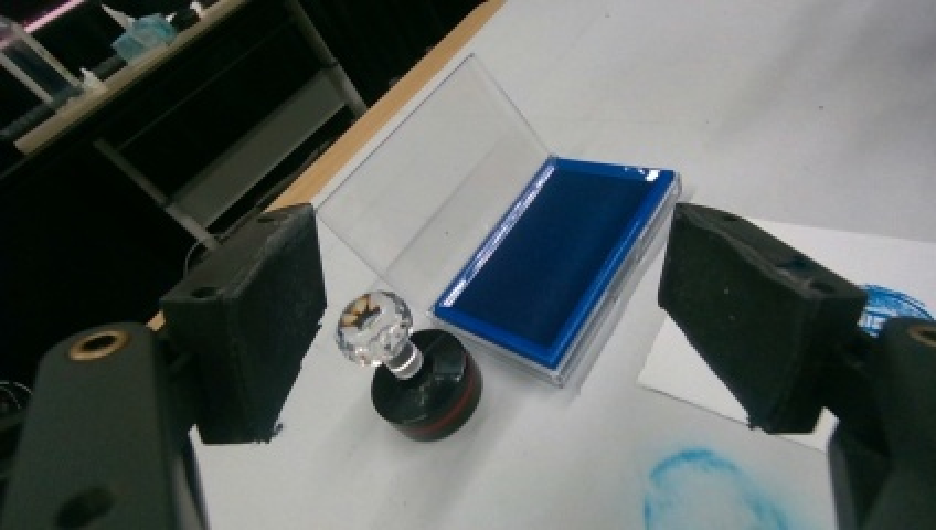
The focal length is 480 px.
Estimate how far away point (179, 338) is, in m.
0.071
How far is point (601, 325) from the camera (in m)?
0.235
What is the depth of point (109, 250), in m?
1.447
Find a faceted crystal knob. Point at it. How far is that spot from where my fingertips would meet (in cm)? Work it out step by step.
Where the fingertips would meet: at (489, 245), depth ≈ 10.8 cm
Faceted crystal knob: at (376, 323), depth ≈ 20.2 cm
Forward = object depth - fingertip depth = 20.2 - 10.8 = 9.4 cm
Right of the fingertips ≈ -4.4 cm
Down from the fingertips ≈ 2.9 cm
Distance = √(forward² + right² + down²) = √(9.4² + (-4.4)² + 2.9²) = 10.8 cm
